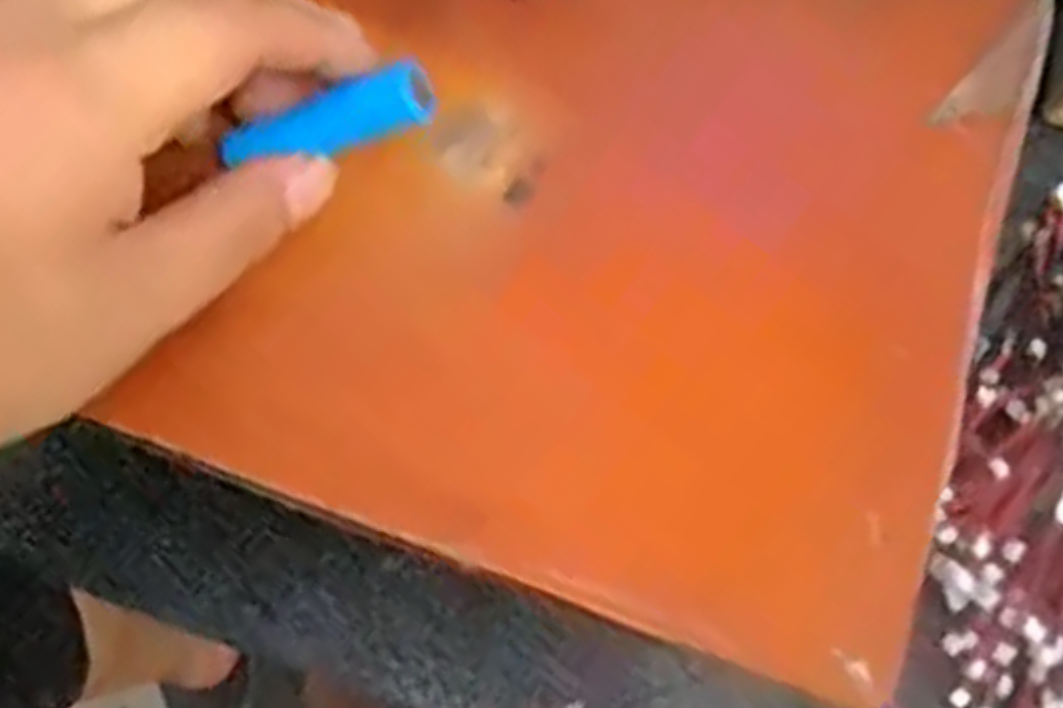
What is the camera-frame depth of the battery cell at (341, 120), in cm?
26.9
